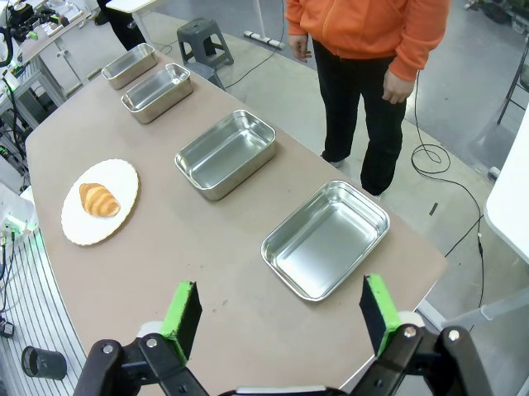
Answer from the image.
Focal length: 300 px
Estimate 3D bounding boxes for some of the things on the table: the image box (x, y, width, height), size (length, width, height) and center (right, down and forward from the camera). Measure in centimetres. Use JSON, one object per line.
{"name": "silver metal tray", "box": [261, 181, 129, 120], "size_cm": [18.0, 12.2, 4.3], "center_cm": [9.7, 6.5, 45.8]}
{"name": "silver metal tray", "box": [175, 111, 100, 89], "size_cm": [18.4, 13.9, 5.1], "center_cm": [-6.9, -8.6, 57.7]}

